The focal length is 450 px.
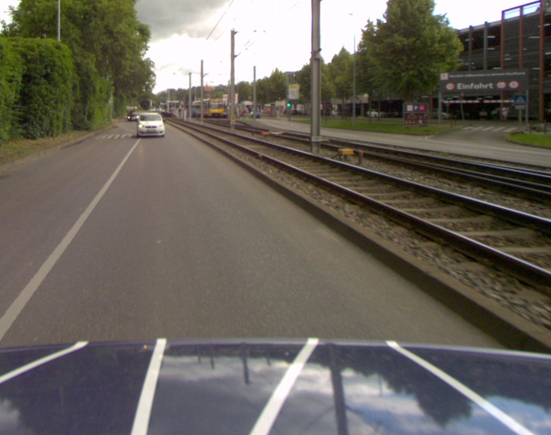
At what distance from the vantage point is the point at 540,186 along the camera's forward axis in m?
10.8

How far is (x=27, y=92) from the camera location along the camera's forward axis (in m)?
17.0

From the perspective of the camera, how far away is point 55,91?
18546mm

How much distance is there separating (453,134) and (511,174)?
25.9 metres

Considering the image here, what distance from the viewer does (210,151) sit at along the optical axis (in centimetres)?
1725

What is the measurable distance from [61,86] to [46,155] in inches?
211

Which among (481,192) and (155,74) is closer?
(481,192)

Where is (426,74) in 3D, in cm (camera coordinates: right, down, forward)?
(1173, -1172, 3880)

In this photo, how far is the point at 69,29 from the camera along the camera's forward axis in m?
23.2

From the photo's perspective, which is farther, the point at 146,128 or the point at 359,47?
the point at 359,47

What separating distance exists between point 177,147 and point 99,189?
10448 millimetres

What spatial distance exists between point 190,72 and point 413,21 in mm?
36330

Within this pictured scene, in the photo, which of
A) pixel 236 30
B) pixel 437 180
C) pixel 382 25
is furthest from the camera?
pixel 382 25

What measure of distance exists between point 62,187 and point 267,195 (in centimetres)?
451

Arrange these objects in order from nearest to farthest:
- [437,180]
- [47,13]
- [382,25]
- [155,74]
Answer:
[437,180] < [47,13] < [382,25] < [155,74]

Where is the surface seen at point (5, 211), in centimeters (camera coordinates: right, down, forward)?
(-466, 1, 707)

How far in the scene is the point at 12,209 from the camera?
23.6ft

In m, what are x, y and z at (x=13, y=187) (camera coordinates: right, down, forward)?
(-5.95, -0.53, 9.28)

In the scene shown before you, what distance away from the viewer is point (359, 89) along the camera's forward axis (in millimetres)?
52077

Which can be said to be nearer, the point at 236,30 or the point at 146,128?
the point at 146,128

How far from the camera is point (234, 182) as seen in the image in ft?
34.1

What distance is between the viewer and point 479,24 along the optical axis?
181 feet

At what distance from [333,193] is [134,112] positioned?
62.2 m
